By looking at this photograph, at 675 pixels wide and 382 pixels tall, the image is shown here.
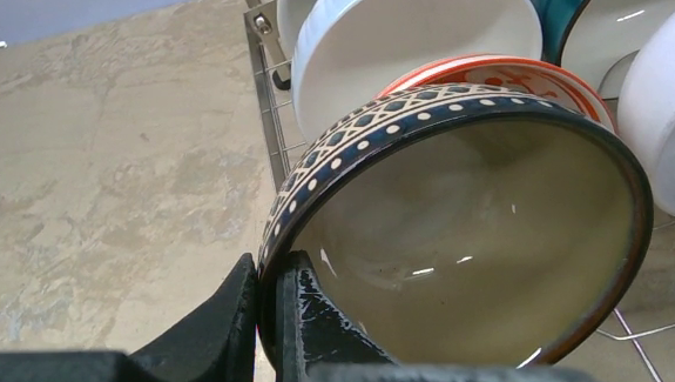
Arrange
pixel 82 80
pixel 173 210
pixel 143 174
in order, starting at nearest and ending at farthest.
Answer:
pixel 173 210 < pixel 143 174 < pixel 82 80

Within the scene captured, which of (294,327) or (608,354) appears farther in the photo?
(608,354)

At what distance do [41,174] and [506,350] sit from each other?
0.402m

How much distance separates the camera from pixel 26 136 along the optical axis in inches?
17.83

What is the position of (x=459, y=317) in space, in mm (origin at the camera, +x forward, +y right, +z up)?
(177, 41, -43)

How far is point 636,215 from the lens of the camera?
0.480 feet

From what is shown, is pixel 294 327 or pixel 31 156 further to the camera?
pixel 31 156

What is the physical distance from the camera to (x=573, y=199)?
0.157 meters

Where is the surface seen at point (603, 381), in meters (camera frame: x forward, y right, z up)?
(0.235, 0.119, -0.085)

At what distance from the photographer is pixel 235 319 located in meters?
0.094

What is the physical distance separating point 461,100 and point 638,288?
0.189 meters

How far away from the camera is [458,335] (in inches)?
6.92

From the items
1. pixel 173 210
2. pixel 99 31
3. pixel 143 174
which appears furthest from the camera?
pixel 99 31

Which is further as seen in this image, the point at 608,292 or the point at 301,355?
the point at 608,292

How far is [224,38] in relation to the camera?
458mm

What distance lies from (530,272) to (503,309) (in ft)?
0.052

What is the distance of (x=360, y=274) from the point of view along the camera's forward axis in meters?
0.170

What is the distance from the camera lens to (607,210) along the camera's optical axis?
15.2 cm

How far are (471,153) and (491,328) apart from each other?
6.0cm

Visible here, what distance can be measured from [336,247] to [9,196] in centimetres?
37.4

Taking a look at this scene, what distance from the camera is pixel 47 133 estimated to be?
0.447 m

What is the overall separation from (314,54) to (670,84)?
5.28 inches

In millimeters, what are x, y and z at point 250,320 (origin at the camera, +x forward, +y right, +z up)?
(95, -17, -24)
